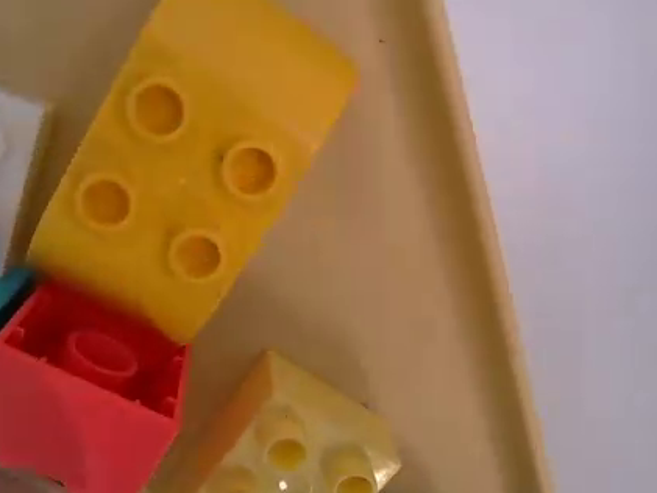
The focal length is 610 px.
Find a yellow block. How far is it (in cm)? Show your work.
Location: (228, 95)
Opposite edges: (104, 298), (279, 8)
Apparent span = √((279 − 104)² + (298 − 8)²) = 339 px
True span ≈ 5.6 cm
Distance = focal length × true span / apparent span = 610 × 5.6 / 339 = 10.1 cm
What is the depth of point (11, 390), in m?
0.096
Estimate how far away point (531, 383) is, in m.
0.146
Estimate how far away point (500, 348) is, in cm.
13.8
